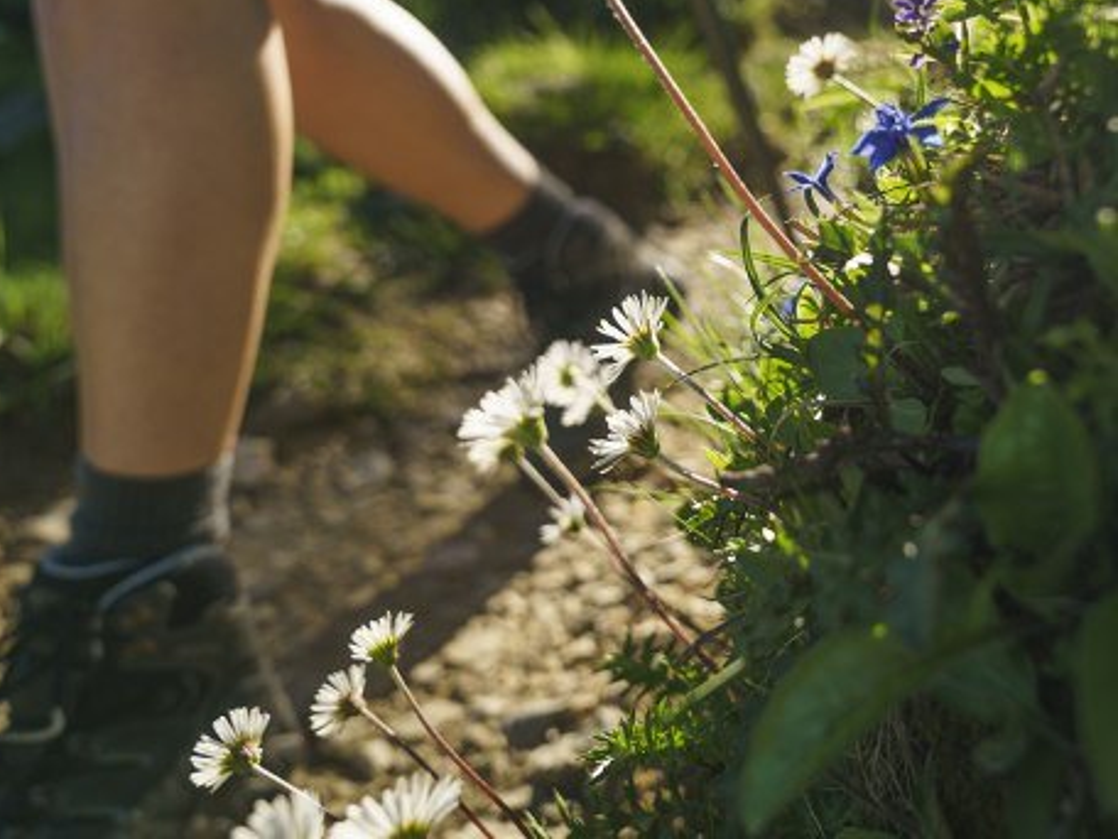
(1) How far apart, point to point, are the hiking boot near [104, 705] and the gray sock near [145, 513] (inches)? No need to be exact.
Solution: Looks like 4 in.
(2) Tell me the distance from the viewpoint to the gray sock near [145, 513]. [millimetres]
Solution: Estimated at 1223 mm.
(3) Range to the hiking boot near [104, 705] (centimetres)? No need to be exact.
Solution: The depth is 121 cm.
